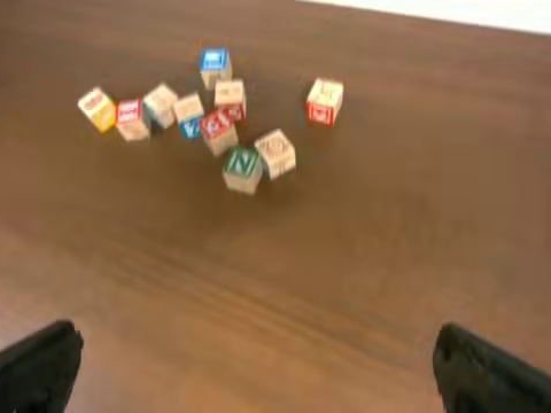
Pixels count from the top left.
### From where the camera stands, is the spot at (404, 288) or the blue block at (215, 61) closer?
spot at (404, 288)

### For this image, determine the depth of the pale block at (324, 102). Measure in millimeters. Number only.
388

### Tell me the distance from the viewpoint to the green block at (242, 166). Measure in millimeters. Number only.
360

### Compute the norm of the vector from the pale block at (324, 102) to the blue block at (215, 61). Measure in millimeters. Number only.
141

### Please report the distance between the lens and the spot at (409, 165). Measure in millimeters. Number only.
383

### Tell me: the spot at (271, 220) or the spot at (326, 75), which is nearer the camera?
spot at (271, 220)

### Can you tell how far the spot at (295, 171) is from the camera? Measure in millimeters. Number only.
390

